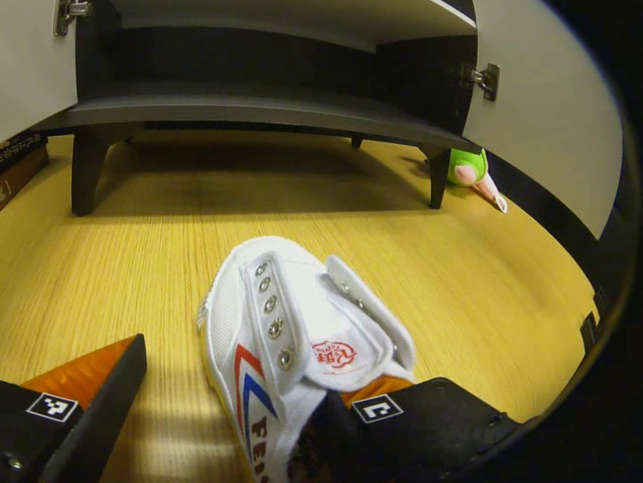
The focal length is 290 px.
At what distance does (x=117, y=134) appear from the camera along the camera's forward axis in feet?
0.689

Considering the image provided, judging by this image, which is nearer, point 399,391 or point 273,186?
point 399,391

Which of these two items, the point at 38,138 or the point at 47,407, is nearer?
the point at 47,407

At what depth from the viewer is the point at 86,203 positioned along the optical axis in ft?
0.728

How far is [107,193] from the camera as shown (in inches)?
10.54

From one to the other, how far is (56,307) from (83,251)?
2.98 inches

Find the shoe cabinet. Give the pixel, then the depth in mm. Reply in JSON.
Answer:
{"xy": [273, 110], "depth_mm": 235}

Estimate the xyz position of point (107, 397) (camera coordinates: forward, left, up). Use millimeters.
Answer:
(70, 73, -73)

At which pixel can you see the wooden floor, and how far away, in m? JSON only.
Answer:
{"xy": [59, 288], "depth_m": 0.153}

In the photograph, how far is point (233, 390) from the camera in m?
0.118

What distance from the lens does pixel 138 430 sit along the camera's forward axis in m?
0.105

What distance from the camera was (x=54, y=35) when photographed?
0.075 metres

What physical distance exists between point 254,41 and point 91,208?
398 millimetres

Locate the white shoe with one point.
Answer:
(299, 342)

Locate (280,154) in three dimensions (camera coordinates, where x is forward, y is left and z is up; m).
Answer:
(0.459, 0.064, 0.167)

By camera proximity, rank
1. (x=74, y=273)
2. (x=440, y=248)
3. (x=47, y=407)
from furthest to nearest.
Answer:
(x=440, y=248) > (x=74, y=273) > (x=47, y=407)

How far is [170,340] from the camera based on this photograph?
0.533 ft

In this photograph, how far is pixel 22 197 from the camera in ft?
0.695
